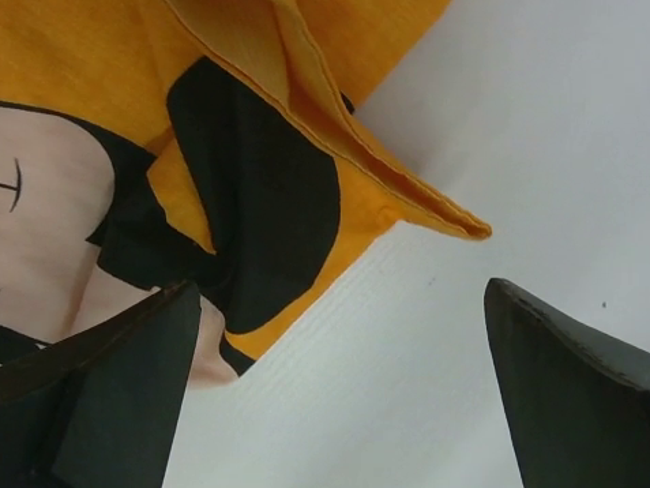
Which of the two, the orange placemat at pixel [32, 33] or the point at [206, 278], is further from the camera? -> Probably the point at [206, 278].
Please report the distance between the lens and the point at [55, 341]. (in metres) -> Maybe 0.262 metres.
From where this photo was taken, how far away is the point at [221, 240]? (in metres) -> Looks like 0.250 metres.
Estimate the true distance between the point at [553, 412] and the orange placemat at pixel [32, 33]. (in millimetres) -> I'd say 234 millimetres.
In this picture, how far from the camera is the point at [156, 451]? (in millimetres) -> 119 millimetres or so.
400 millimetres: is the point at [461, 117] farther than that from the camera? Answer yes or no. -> no
